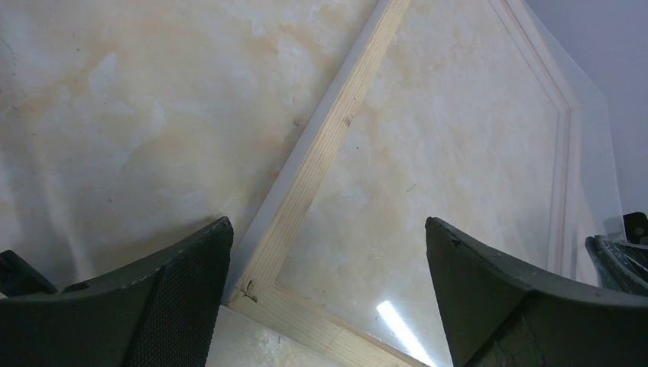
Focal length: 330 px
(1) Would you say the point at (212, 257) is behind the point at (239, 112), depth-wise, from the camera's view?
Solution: No.
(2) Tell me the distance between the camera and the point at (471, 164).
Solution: 29.6 centimetres.
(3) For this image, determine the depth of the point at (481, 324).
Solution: 9.5 centimetres.
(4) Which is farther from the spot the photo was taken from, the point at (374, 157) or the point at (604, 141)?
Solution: The point at (604, 141).
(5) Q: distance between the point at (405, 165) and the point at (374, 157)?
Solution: 3.1 centimetres.
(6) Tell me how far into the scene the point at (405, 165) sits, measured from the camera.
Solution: 23.9 centimetres.
